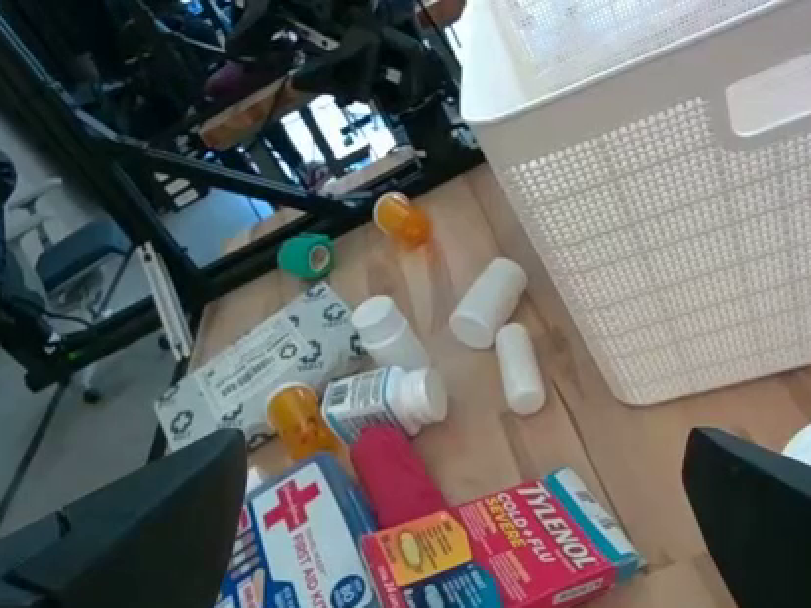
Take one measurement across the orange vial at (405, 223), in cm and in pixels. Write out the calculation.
Real size ≈ 6.7 cm
Endpoints: (377, 199), (425, 240)
Size in the image = √((425 − 377)² + (240 − 199)²) = 63 px
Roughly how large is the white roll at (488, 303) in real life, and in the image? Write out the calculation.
Real size ≈ 7.6 cm
Endpoints: (463, 341), (515, 263)
Size in the image = √((515 − 463)² + (341 − 263)²) = 94 px
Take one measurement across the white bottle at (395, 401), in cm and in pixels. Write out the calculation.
Real size ≈ 9.1 cm
Endpoints: (323, 411), (446, 395)
Size in the image = √((446 − 323)² + (411 − 395)²) = 124 px
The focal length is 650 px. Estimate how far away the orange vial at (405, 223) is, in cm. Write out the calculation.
Depth = focal length × real size / size in the image = 650 × 6.7 / 63 = 69.1 cm
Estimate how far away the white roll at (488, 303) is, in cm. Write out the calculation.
Depth = focal length × real size / size in the image = 650 × 7.6 / 94 = 52.6 cm
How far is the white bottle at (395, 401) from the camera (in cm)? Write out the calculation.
Depth = focal length × real size / size in the image = 650 × 9.1 / 124 = 47.7 cm
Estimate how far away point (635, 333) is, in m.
0.357
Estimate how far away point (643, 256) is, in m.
0.320
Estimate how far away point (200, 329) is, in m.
0.785
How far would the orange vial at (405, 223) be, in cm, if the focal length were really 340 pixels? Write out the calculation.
Depth = focal length × real size / size in the image = 340 × 6.7 / 63 = 36.2 cm
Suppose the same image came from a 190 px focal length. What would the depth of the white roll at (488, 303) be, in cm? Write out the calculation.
Depth = focal length × real size / size in the image = 190 × 7.6 / 94 = 15.4 cm
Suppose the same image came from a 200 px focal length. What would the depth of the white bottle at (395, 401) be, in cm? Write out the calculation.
Depth = focal length × real size / size in the image = 200 × 9.1 / 124 = 14.7 cm
